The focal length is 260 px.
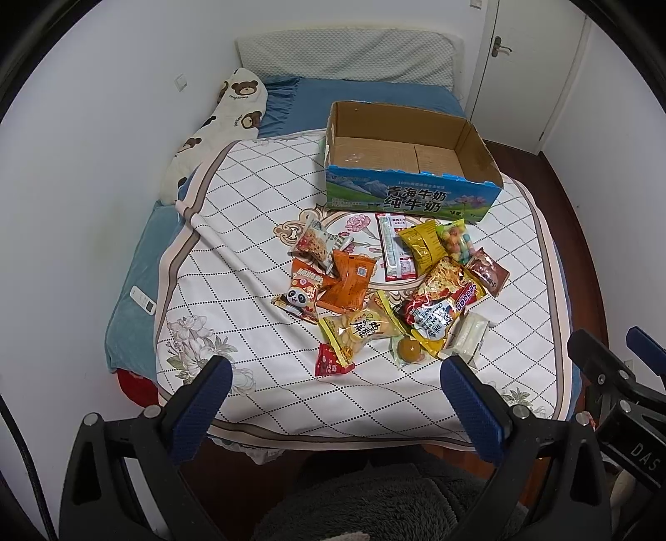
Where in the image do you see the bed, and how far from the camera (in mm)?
(267,233), 444 mm

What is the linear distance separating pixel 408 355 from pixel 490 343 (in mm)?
138

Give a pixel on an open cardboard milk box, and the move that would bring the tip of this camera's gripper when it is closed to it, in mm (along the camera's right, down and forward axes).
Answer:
[408, 196], offset (114, -167, 249)

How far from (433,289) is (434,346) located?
8.6 centimetres

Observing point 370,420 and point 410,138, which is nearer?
point 370,420

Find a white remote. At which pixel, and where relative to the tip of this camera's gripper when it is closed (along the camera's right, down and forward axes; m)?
(142, 301), offset (-0.671, 0.037, 0.575)

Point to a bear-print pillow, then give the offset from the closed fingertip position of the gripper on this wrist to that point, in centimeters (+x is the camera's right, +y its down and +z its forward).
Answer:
(233, 108), offset (-52.7, -91.5, 89.8)

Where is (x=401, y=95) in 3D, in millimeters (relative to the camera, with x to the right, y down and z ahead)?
(375, -1072, 1181)

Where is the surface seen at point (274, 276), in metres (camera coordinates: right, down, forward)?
(-0.103, -0.006, 0.418)

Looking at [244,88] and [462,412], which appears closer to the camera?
[462,412]

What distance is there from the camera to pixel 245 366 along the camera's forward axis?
0.37 meters

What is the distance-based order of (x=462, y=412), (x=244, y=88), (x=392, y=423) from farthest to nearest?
(x=244, y=88)
(x=392, y=423)
(x=462, y=412)

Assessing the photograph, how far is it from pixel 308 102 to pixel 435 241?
121.8cm

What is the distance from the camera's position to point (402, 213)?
42.0 cm

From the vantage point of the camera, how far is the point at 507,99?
1210mm

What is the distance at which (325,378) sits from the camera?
0.36m

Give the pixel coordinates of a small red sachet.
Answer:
[331, 362]

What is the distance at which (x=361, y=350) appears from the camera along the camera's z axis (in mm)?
369

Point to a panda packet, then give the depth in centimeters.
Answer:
[300,298], 38.0 centimeters

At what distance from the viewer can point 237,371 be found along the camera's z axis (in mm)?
364

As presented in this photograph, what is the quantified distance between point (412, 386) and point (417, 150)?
48.1 centimetres

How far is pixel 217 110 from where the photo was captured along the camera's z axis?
1016mm

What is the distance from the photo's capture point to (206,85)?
3.054ft
